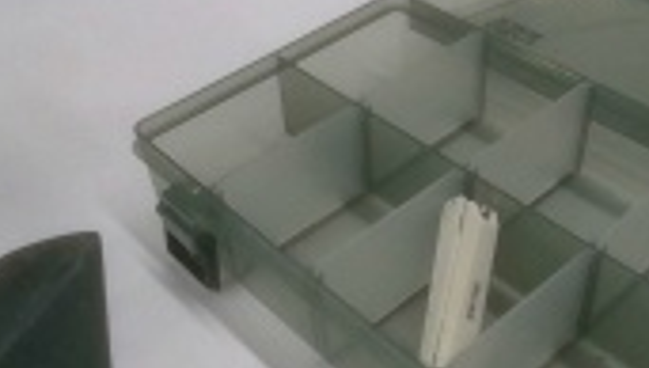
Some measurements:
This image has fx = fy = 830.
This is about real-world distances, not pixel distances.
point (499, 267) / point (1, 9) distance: 30.9cm
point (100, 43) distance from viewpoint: 40.9cm
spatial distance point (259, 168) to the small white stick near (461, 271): 7.2cm
